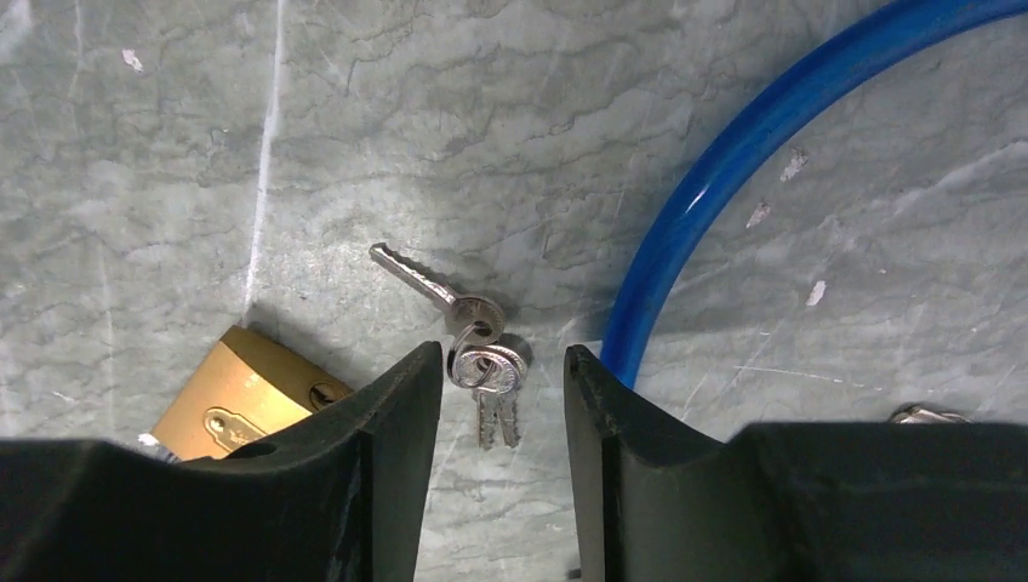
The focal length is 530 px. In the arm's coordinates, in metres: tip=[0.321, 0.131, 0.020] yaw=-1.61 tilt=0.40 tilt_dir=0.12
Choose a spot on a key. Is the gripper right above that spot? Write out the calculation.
Key: pixel (469, 309)
Where the gripper would land: (506, 336)
Error right in the picture: about -0.011 m
Error up in the picture: about 0.009 m
Picture right, in the arm's axes = (cos(yaw), sin(yaw)) = (cos(-1.61), sin(-1.61)) = (-0.039, -0.999)
Picture up, in the arm's axes = (-sin(yaw), cos(yaw)) = (0.999, -0.039)
Move = error right * picture right + error up * picture up = -0.011 * (-0.039, -0.999) + 0.009 * (0.999, -0.039) = (0.009, 0.011) m
Goal = tip + move = (0.321, 0.131) + (0.009, 0.011) = (0.330, 0.142) m
Distance to move = sqrt(0.009^2 + 0.011^2) = 0.014 m
Lined up (within 0.02 m)? 0.014 < 0.02, so yes
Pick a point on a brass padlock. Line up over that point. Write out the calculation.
Brass padlock: pixel (255, 388)
Where the gripper would land: (506, 336)
Error right in the picture: about -0.073 m
Error up in the picture: about -0.011 m
Picture right, in the arm's axes = (cos(yaw), sin(yaw)) = (cos(-1.61), sin(-1.61)) = (-0.039, -0.999)
Picture up, in the arm's axes = (-sin(yaw), cos(yaw)) = (0.999, -0.039)
Move = error right * picture right + error up * picture up = -0.073 * (-0.039, -0.999) + (-0.011) * (0.999, -0.039) = (-0.008, 0.073) m
Goal = tip + move = (0.321, 0.131) + (-0.008, 0.073) = (0.313, 0.204) m
Distance to move = sqrt((-0.008)^2 + 0.073^2) = 0.073 m
Lined up before the move (within 0.02 m)? 0.073 >= 0.02, so no
